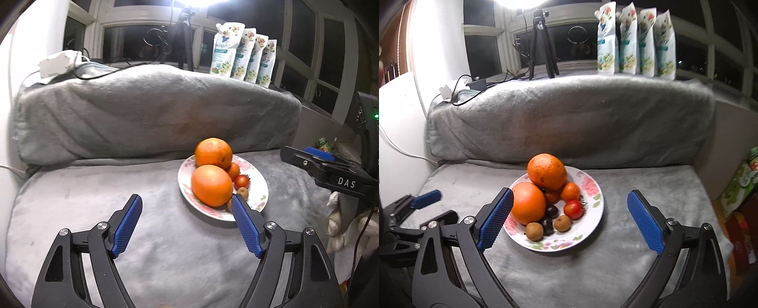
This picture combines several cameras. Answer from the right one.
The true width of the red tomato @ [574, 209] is 3cm.
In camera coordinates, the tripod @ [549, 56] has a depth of 30cm.
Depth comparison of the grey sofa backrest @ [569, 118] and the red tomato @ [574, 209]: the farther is the grey sofa backrest.
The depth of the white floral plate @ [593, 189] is 25cm.
